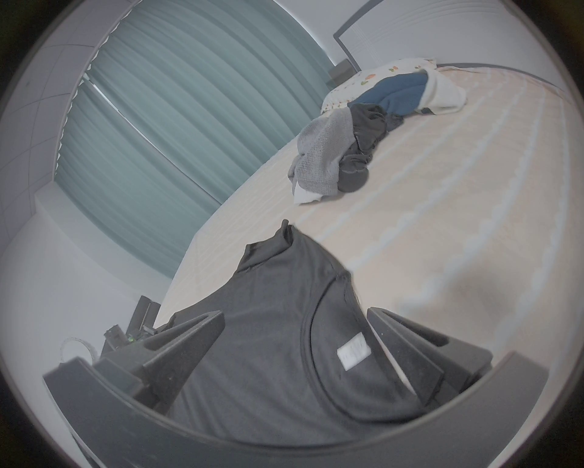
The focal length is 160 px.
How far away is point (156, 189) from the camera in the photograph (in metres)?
1.280

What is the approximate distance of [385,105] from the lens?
27.5cm

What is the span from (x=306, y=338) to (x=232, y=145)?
1.501 meters

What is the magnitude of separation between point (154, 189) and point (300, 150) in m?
1.757

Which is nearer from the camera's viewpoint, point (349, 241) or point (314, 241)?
point (349, 241)

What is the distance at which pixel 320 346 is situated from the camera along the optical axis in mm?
144

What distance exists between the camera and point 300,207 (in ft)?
1.129

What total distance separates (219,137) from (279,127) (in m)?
0.533

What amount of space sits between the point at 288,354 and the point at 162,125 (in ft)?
5.883

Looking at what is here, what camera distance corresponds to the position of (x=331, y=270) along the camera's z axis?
188 millimetres

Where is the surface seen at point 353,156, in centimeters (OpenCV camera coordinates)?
(11.7, -14.6, 26.6)

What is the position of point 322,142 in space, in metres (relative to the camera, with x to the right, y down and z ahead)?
(0.053, -0.157, 0.243)

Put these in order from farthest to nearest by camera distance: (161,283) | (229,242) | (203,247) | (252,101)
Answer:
(161,283) → (252,101) → (203,247) → (229,242)

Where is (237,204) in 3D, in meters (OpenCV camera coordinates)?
(-0.287, -0.159, 0.806)

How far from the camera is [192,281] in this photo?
0.568m

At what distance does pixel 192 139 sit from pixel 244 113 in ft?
1.677

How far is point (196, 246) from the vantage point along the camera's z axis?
3.180 feet

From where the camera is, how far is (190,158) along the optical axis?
3.960 feet

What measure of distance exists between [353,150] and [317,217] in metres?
0.156

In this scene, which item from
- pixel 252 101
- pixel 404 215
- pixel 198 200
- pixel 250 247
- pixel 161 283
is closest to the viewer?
pixel 404 215

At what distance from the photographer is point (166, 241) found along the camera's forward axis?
5.404 feet

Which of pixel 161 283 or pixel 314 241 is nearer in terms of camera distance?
pixel 314 241
